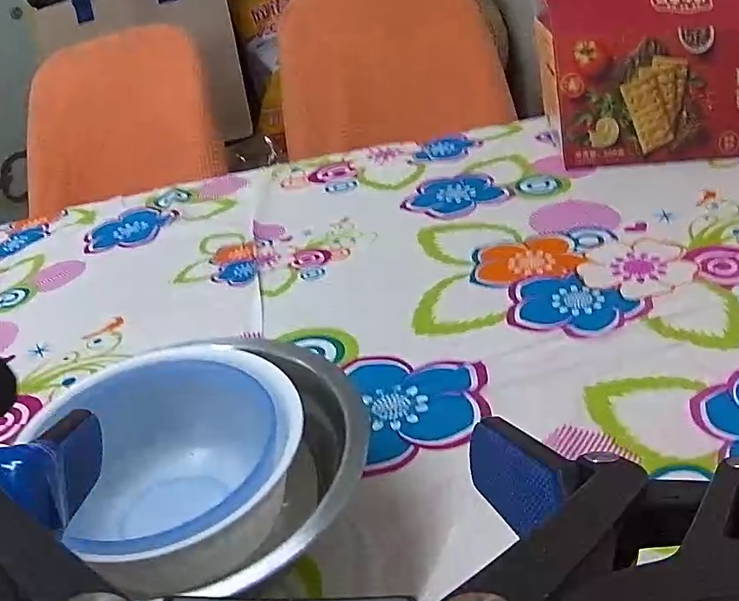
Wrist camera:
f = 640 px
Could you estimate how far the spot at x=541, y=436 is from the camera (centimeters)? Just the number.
26.5

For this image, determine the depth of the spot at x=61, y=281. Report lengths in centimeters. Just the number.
47.4

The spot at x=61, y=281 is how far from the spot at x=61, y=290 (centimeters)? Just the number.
1.6

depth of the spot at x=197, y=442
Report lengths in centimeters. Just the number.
26.5

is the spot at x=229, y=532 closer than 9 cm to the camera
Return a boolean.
False

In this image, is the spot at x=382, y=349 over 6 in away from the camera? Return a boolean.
True

